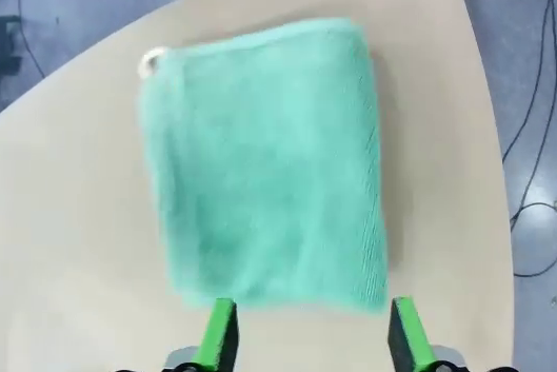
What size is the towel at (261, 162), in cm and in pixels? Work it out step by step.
Actual size ≈ 17.9 cm
Edge pixels: (253, 32), (271, 304)
Size in pixels = √((271 - 253)² + (304 - 32)²) = 273 px
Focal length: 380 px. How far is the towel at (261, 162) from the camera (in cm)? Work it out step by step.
Distance from the camera = focal length · actual size / size in pixels = 380 · 17.9 / 273 = 24.9 cm
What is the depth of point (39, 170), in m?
0.33
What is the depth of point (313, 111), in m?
0.21
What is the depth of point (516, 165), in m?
1.00
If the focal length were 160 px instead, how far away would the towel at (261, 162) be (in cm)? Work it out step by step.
Distance from the camera = focal length · actual size / size in pixels = 160 · 17.9 / 273 = 10.5 cm
